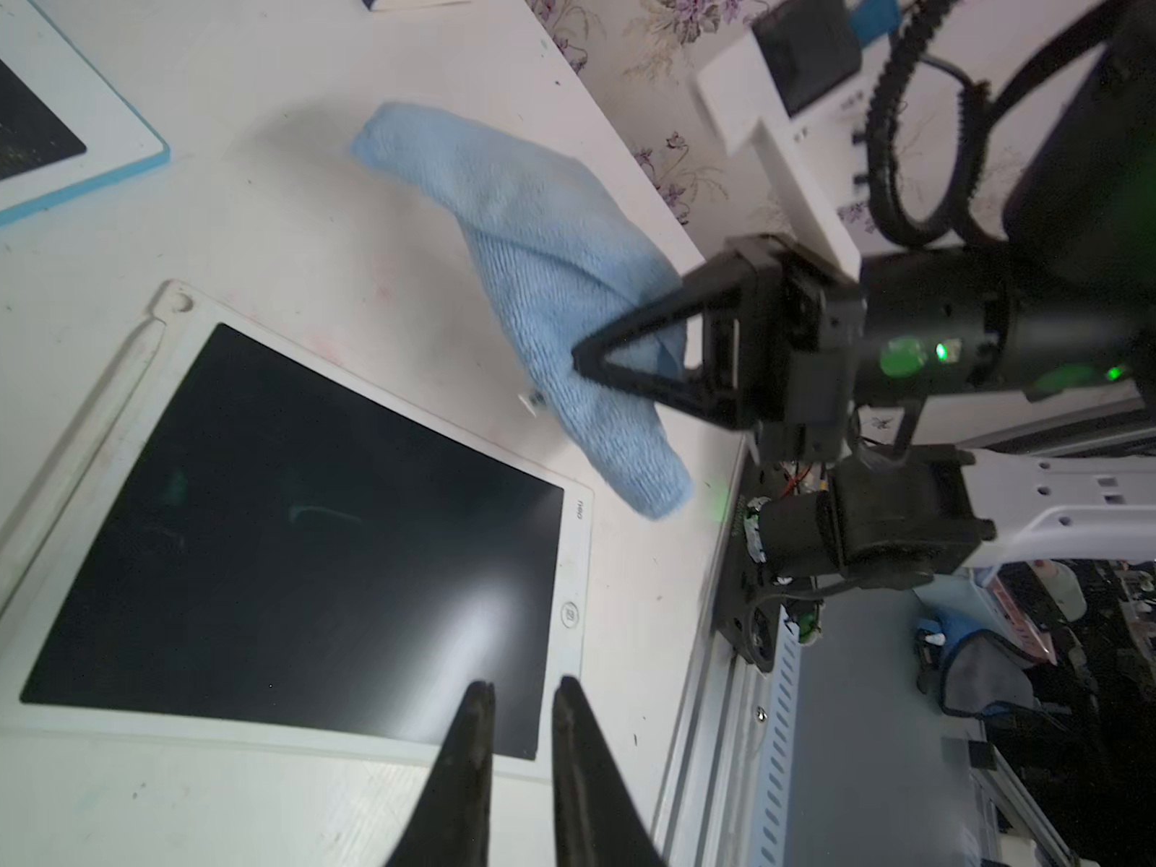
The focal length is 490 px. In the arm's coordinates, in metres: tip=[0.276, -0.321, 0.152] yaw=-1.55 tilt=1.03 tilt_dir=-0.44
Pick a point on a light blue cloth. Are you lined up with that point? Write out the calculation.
Light blue cloth: at (570, 266)
Spot straight below the gripper: (322, 678)
Offset right in the image ~ 0.051 m
Offset up in the image ~ 0.153 m
Image right, in the arm's axes = (cos(yaw), sin(yaw)) = (cos(-1.55), sin(-1.55)) = (0.021, -1.000)
Image up, in the arm's axes = (-sin(yaw), cos(yaw)) = (1.000, 0.021)
Move = offset right * image right + offset up * image up = 0.051 * (0.021, -1.000) + 0.153 * (1.000, 0.021) = (0.154, -0.048) m
New position = tip + move = (0.276, -0.321) + (0.154, -0.048) = (0.430, -0.369) m
Length of the move = sqrt(0.154**2 + (-0.048)**2) = 0.161 m
Lined up (within 0.02 m)? 0.161 >= 0.02, so no
